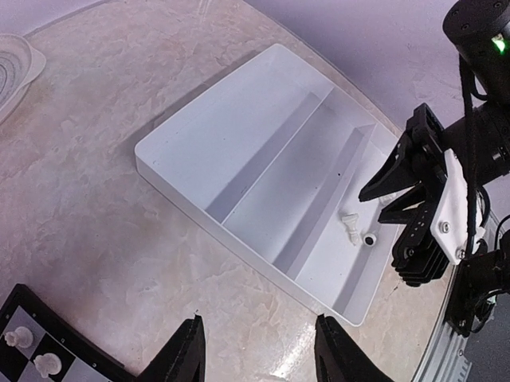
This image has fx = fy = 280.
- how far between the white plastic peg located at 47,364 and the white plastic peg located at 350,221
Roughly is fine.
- 334 millimetres
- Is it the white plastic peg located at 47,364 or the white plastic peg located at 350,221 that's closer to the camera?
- the white plastic peg located at 47,364
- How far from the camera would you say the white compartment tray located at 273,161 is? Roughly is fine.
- 318 millimetres
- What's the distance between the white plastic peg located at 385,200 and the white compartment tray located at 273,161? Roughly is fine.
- 159 millimetres
